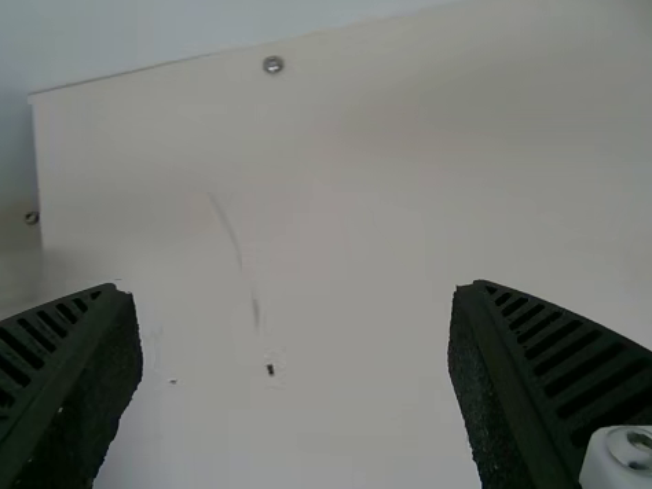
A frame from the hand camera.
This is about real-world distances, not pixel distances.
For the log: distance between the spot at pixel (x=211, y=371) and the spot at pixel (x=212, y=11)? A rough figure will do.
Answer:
Approximately 22 centimetres
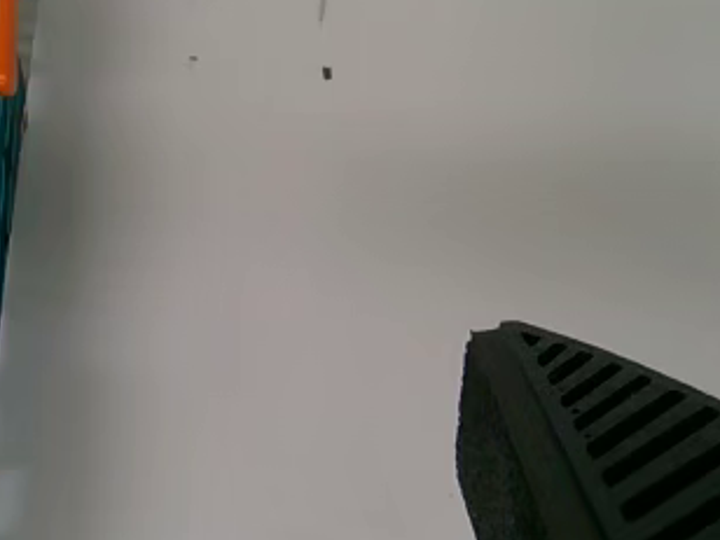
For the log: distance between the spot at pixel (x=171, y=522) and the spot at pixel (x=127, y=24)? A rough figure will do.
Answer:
Approximately 21 centimetres
